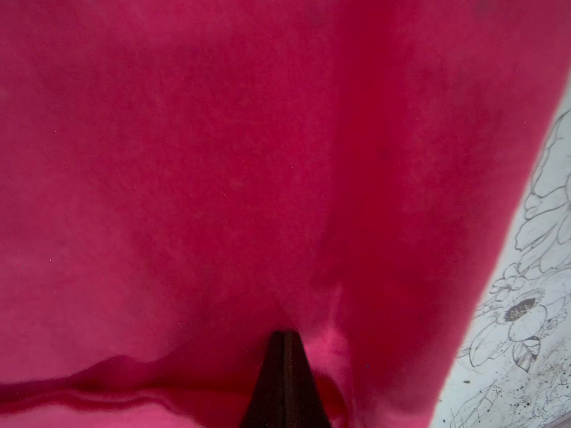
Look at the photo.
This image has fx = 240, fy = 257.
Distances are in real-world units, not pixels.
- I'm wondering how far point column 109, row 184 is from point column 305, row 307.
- 0.072 m
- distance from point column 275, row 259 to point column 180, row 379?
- 0.053 m
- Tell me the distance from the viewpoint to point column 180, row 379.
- 0.086 m
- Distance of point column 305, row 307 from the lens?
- 0.091 m
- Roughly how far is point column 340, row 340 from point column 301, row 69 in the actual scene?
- 0.091 m
